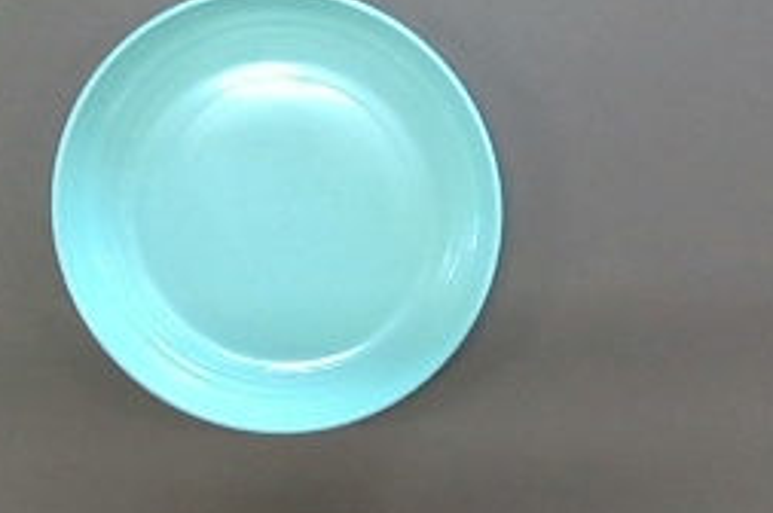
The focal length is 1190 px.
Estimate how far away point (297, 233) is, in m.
0.542
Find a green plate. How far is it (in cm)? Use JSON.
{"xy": [279, 175], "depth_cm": 53.8}
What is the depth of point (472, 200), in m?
0.525
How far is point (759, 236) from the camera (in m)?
0.547
